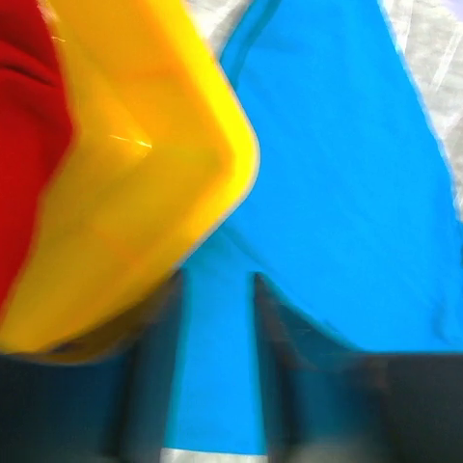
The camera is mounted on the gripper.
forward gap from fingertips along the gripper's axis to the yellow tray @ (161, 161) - 5.2 cm
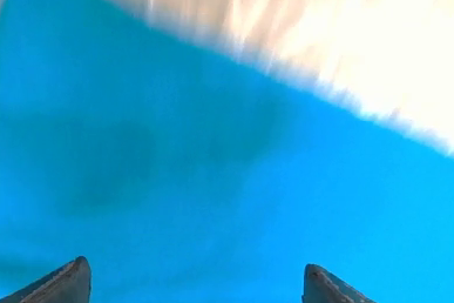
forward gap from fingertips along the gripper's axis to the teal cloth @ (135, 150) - 6.3 cm
